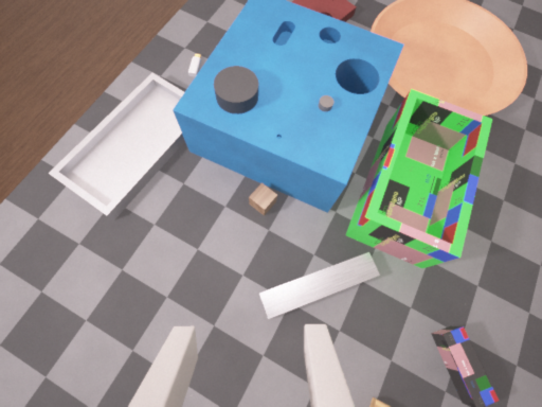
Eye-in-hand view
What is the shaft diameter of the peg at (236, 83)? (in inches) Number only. 1.6
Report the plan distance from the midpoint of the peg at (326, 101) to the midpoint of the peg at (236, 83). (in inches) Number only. 3.3
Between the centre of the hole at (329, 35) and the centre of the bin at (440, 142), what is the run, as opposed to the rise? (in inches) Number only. 6.7
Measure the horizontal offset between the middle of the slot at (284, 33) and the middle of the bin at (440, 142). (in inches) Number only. 7.9
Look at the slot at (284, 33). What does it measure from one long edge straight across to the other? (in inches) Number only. 0.6
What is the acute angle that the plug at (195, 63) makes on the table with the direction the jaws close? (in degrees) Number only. 81
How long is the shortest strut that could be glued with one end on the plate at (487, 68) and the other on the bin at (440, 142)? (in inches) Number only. 0.9
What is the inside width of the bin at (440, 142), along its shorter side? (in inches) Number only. 2.7
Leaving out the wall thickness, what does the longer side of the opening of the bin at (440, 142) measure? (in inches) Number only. 5.4
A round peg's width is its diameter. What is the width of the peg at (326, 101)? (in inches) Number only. 0.5
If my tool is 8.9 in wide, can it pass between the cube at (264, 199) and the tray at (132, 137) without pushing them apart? no
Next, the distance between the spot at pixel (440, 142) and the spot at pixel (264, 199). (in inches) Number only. 8.6
